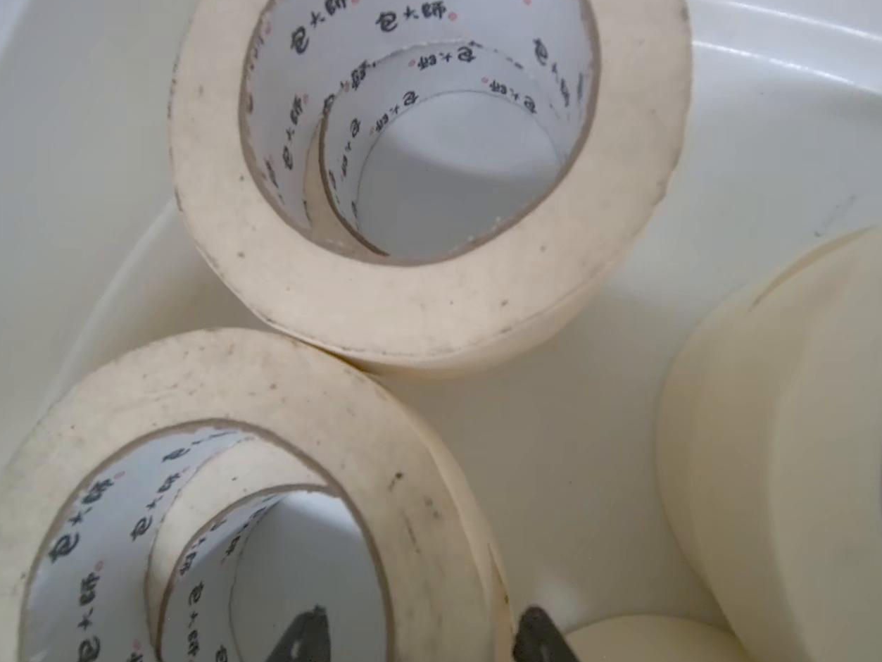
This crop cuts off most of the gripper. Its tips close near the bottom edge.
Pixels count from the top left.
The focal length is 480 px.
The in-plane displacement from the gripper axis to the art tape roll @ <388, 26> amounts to 0.009 m left and 0.109 m up.
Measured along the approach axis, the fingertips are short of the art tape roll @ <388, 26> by 0.101 m.
